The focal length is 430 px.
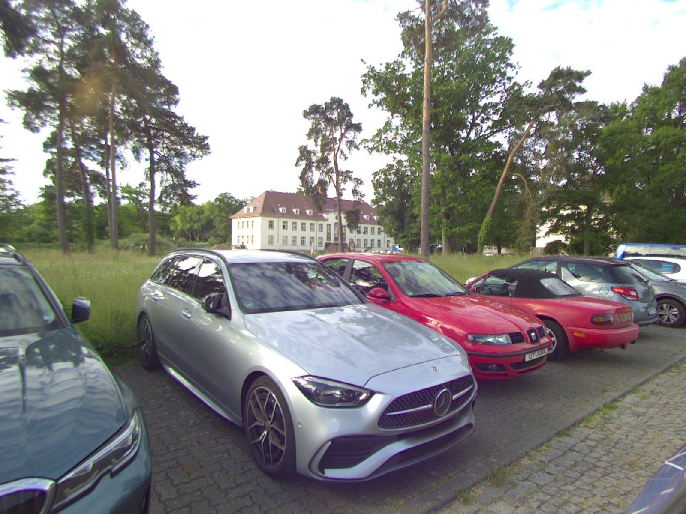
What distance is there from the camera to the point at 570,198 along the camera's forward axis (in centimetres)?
4951

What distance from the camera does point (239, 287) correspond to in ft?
12.6

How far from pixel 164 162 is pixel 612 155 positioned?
53919mm

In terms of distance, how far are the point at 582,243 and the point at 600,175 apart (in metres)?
11.0

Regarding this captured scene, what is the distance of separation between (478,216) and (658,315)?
4022 cm

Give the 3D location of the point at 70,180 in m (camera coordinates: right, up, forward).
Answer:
(-30.96, 8.30, 47.66)

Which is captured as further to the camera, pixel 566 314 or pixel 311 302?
pixel 566 314

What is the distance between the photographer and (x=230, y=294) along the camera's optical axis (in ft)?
12.3

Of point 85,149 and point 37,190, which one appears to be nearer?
point 37,190

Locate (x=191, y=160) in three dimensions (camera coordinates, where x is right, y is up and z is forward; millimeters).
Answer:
(-16898, 10266, 46881)

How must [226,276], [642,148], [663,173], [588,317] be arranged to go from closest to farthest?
[226,276]
[588,317]
[663,173]
[642,148]

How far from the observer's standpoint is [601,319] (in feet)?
19.1

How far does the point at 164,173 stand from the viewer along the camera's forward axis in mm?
46278

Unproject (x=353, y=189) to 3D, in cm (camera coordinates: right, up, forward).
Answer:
(142, 893, 5886)

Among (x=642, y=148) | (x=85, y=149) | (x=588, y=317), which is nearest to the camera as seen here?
(x=588, y=317)

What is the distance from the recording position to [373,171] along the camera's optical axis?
76.7m

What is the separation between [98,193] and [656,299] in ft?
172

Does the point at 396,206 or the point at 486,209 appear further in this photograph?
the point at 396,206

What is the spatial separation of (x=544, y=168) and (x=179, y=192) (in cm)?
3846

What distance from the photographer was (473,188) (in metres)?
44.9

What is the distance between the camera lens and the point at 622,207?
5125 cm

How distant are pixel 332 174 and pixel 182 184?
2163cm

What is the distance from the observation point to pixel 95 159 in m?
46.4
